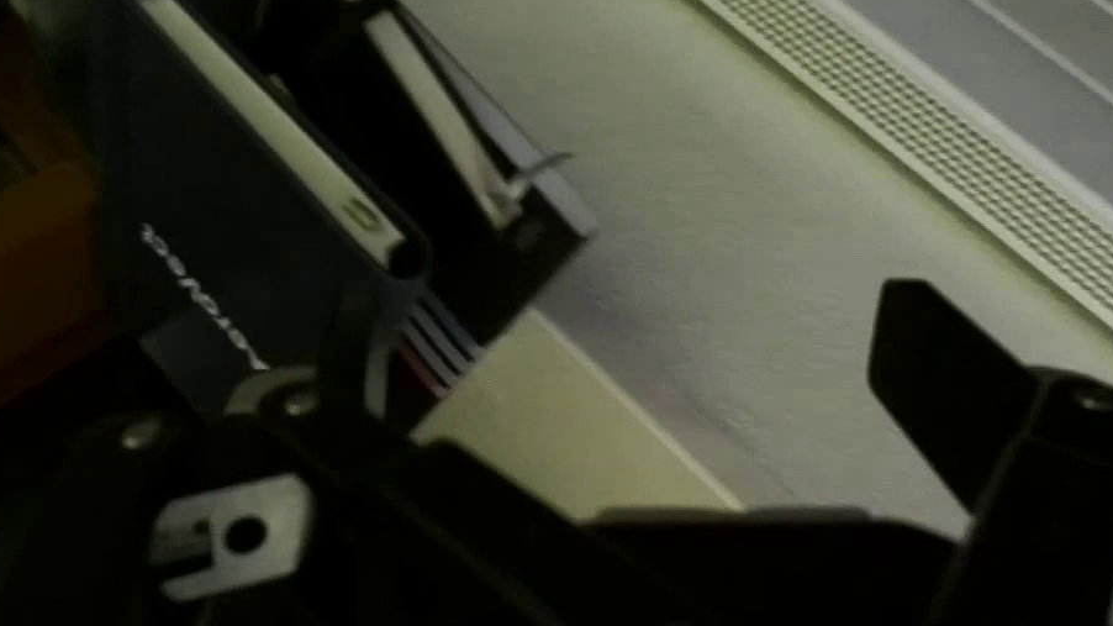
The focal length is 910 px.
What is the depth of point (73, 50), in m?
0.388
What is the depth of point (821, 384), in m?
0.323
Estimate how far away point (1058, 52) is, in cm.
41.3
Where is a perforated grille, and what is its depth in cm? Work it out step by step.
Location: (970, 169)
Opposite edges: (824, 98), (865, 46)
Apparent span = sqrt((865 - 824)^2 + (98 - 46)^2) = 66 px
Physical span: about 2.8 cm
Depth = focal length * physical span / apparent span = 910 * 2.8 / 66 = 38.6 cm
